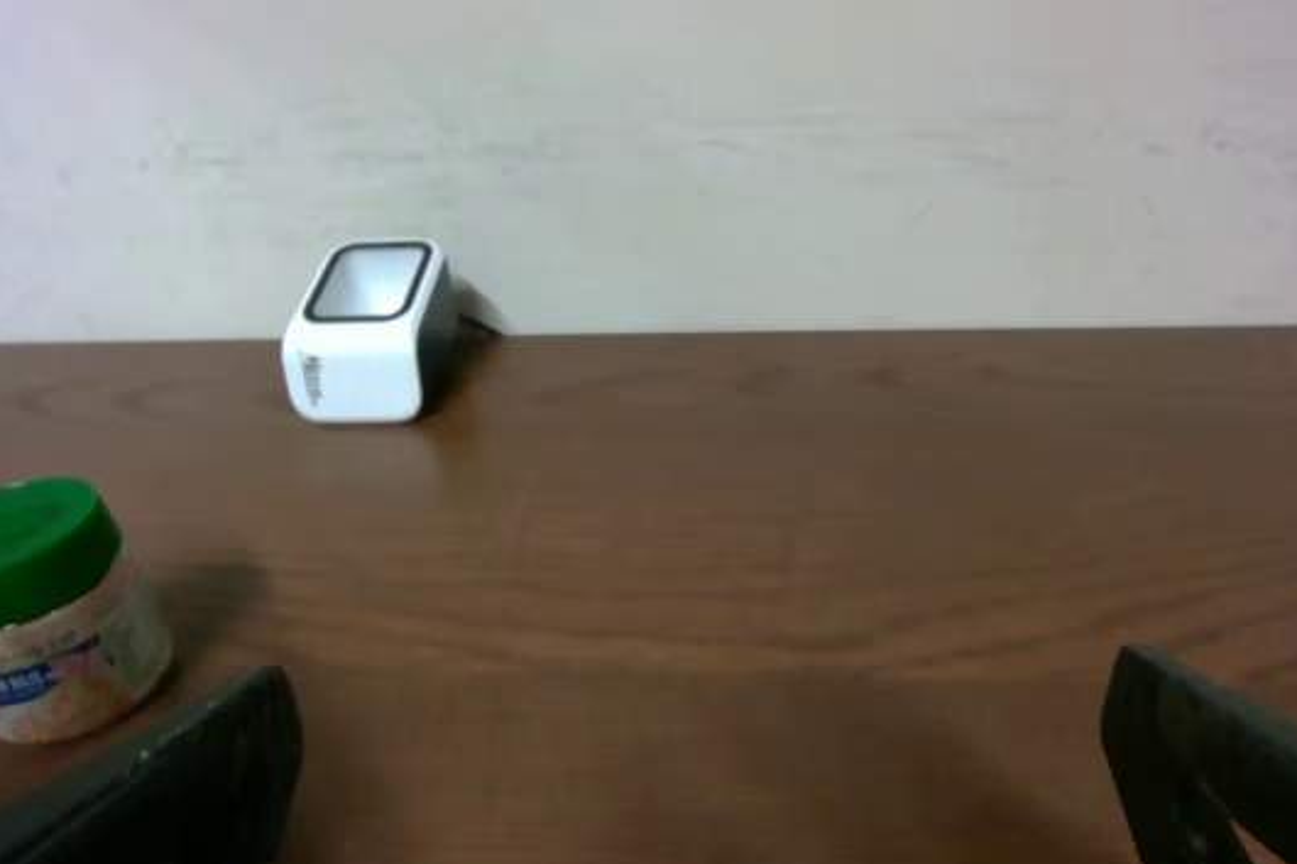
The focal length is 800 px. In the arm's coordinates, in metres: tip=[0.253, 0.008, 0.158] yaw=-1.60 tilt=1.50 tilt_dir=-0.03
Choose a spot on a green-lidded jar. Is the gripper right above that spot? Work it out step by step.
Green-lidded jar: pixel (25, 613)
Spot straight below the gripper: below the image
Error right in the image ≈ -0.238 m
Error up in the image ≈ 0.142 m
Image right, in the arm's axes = (cos(yaw), sin(yaw)) = (cos(-1.60), sin(-1.60)) = (-0.029, -1.000)
Image up, in the arm's axes = (-sin(yaw), cos(yaw)) = (1.000, -0.029)
Move = error right · image right + error up · image up = -0.238 · (-0.029, -1.000) + 0.142 · (1.000, -0.029) = (0.149, 0.234) m
Goal = tip + move = (0.253, 0.008) + (0.149, 0.234) = (0.402, 0.242) m
Length of the move = √(0.149² + 0.234²) = 0.277 m
Lined up (within 0.02 m)? 0.277 ≥ 0.02, so no
